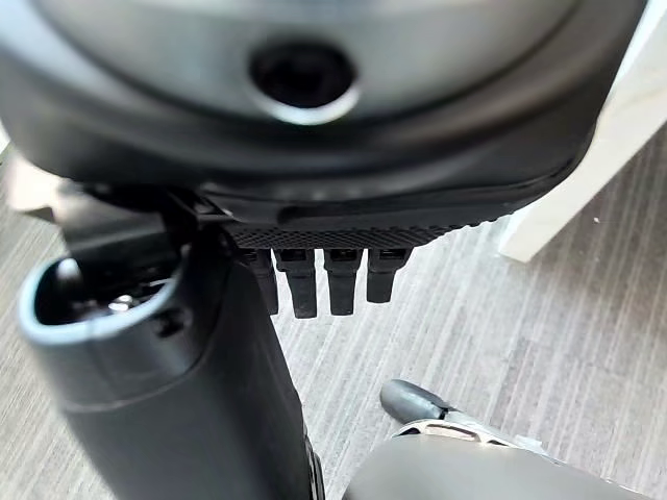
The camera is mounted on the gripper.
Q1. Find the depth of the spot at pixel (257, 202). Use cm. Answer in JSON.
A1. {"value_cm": 6.3}

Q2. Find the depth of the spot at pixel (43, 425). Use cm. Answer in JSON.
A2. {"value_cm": 74.2}

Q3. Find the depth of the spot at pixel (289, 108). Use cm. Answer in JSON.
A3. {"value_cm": 5.0}

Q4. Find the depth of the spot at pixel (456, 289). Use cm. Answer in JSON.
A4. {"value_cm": 61.8}

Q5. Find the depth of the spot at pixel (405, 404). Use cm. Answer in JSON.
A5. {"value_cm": 52.1}

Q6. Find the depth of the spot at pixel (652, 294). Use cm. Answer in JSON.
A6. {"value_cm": 56.7}

